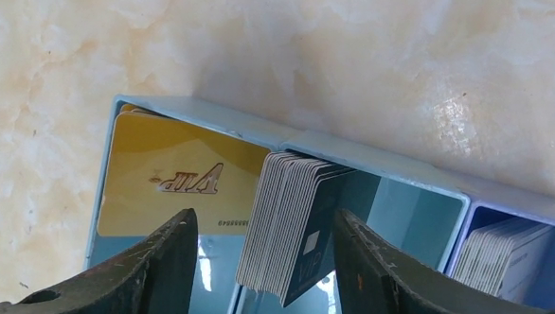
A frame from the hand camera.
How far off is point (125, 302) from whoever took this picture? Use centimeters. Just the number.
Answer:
7.4
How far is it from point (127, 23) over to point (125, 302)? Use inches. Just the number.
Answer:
8.1
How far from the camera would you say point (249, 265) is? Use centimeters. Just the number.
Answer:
15.5
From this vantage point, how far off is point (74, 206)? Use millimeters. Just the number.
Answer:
267
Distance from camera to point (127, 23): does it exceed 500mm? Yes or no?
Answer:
No.
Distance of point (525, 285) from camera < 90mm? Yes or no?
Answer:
No.
